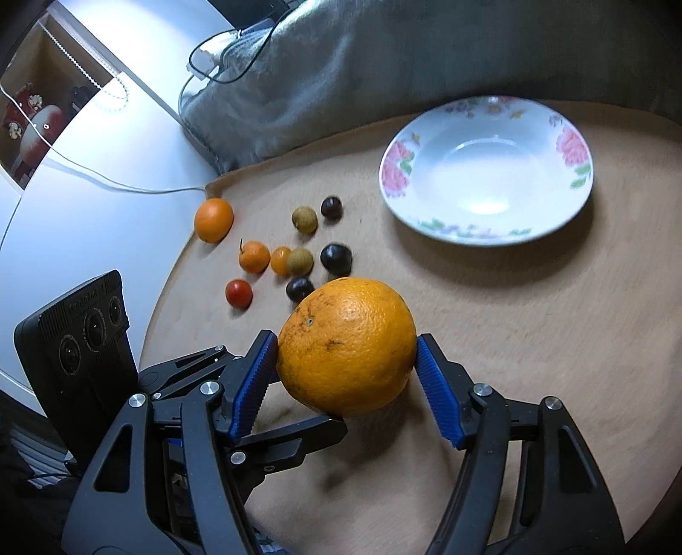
**What's the length of the vector from point (272, 484) to point (401, 95)? In mm, please. No need to be exact.**
around 377 millimetres

**Say which is nearer to the lens: point (518, 208) or point (144, 366).**
point (518, 208)

**what depth is point (280, 74) at
In mm, please. No need to be exact.**
around 251 millimetres

**how far behind point (430, 466), depth-wise, is point (301, 69)? In mm, please. No need to be exact.**
around 129 millimetres

**Which sits further from the lens, point (272, 484) or point (401, 95)?**
point (401, 95)

